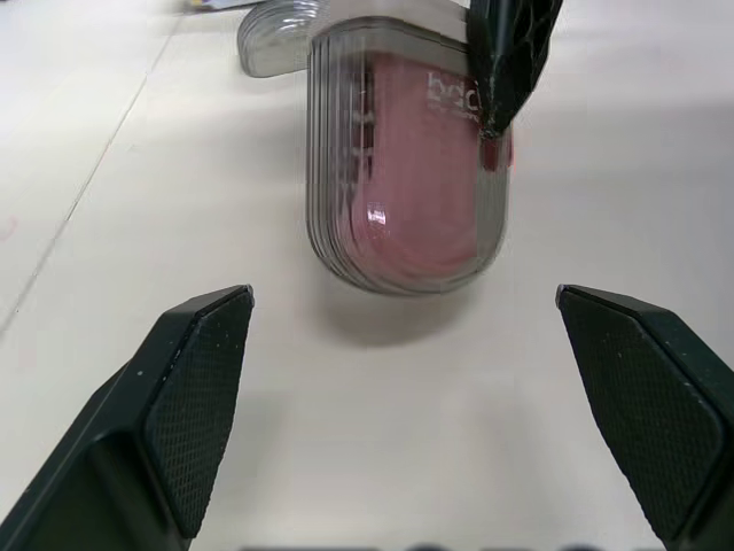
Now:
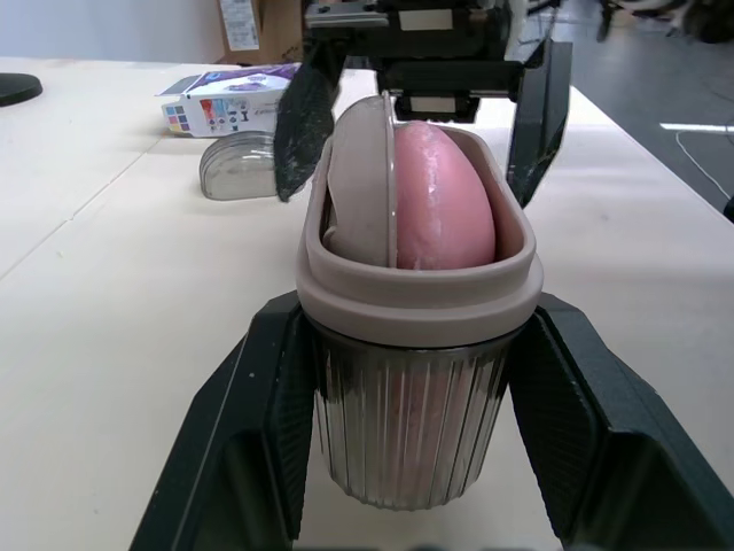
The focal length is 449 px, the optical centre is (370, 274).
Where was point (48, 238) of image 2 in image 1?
[114, 135]
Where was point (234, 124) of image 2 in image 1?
out of view
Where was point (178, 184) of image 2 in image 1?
[217, 65]
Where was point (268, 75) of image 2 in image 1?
out of view
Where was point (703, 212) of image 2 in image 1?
out of view
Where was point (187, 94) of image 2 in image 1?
out of view
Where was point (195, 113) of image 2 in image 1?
out of view
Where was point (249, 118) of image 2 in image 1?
out of view
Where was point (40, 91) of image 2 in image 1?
out of view
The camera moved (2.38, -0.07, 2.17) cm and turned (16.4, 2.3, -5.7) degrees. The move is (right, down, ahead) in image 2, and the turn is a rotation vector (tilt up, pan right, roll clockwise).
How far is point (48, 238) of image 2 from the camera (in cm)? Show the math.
Match in image 1: (114, 135)
Lens distortion: too large to triangulate
Depth ~ 24.0 cm
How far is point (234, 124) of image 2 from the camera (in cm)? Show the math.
Match in image 1: out of view, so can't triangulate
Depth ~ 34.8 cm
